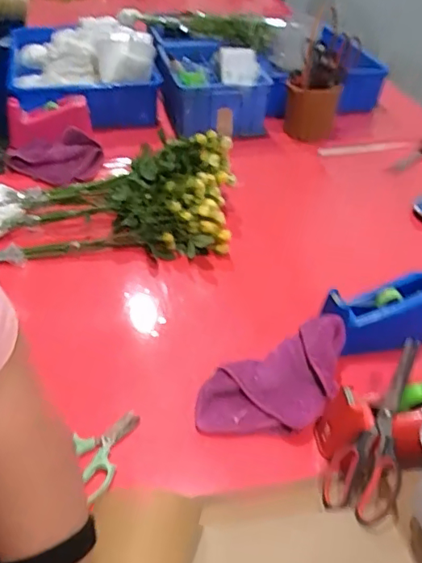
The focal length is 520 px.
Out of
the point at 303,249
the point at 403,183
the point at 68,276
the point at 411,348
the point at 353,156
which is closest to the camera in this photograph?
the point at 411,348

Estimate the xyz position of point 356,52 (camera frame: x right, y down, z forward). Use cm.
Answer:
(42.3, -66.4, 158.6)

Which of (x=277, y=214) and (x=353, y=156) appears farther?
(x=353, y=156)

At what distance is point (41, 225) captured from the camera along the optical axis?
1.088 meters

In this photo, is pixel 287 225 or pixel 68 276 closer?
pixel 68 276

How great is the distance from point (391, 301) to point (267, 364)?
0.754ft

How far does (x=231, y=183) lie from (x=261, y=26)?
2.384ft

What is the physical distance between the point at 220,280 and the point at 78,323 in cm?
29.2

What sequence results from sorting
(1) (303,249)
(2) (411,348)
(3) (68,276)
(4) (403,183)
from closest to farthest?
1. (2) (411,348)
2. (3) (68,276)
3. (1) (303,249)
4. (4) (403,183)

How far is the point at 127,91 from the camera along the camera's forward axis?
150.5 cm

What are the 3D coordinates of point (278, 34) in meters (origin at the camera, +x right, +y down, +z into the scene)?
(0.205, -0.744, 1.652)

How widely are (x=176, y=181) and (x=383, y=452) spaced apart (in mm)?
675

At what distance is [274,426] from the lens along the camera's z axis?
720mm

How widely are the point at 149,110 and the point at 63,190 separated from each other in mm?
466

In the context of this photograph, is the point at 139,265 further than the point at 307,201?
No

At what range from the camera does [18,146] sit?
1.383 meters

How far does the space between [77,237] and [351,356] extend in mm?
613

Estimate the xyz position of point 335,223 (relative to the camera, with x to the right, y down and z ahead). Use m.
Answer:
(0.286, -0.130, 1.214)

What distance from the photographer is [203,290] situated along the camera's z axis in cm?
101.3

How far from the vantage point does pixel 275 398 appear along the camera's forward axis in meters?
0.753

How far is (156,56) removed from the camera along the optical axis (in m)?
1.553

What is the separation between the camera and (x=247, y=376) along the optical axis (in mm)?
758

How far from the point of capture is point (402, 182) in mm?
1304
